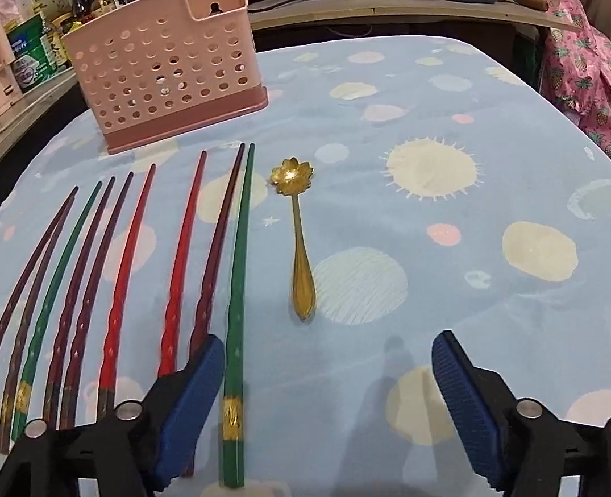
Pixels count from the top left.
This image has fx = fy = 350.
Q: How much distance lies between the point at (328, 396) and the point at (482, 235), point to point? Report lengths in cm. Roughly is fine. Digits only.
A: 12
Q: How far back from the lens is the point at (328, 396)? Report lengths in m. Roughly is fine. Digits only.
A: 0.14
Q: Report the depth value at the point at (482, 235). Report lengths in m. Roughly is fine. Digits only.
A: 0.18
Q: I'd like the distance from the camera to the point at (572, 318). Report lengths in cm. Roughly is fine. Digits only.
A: 13
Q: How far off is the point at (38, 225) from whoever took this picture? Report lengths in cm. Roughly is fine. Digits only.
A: 27
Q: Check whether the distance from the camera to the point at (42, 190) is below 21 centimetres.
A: No.
